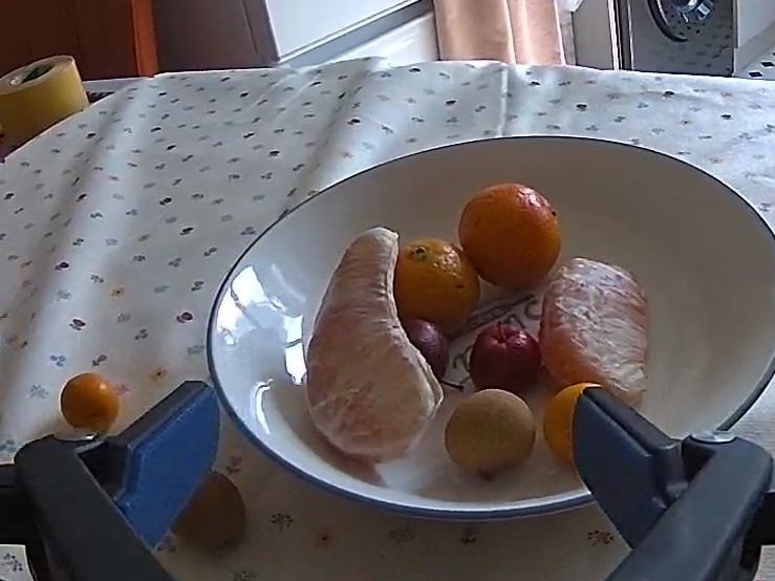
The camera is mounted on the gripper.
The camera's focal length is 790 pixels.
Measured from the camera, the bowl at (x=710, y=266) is 276 mm away.
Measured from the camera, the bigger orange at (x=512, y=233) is 297 mm away.
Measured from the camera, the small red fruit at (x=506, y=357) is 260 mm away.
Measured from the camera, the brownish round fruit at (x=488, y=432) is 231 mm away.
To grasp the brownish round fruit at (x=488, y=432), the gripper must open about 28 mm.
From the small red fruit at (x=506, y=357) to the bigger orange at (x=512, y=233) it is 55 mm.
